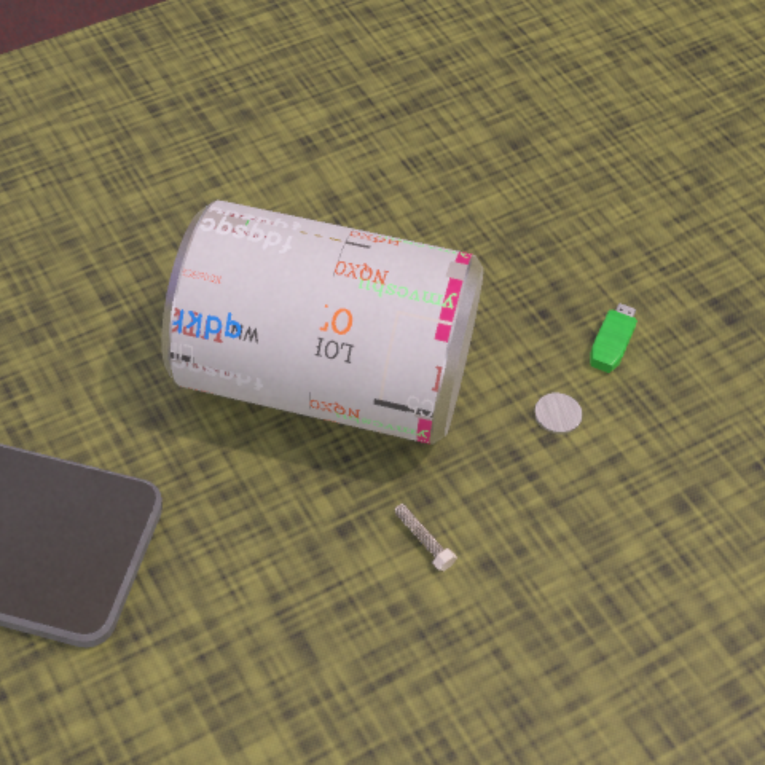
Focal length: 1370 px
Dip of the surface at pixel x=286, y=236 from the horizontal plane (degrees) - 11 deg
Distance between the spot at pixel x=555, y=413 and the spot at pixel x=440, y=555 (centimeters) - 8.5 centimeters
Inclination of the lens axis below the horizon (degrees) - 54 deg
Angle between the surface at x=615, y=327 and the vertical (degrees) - 90 deg
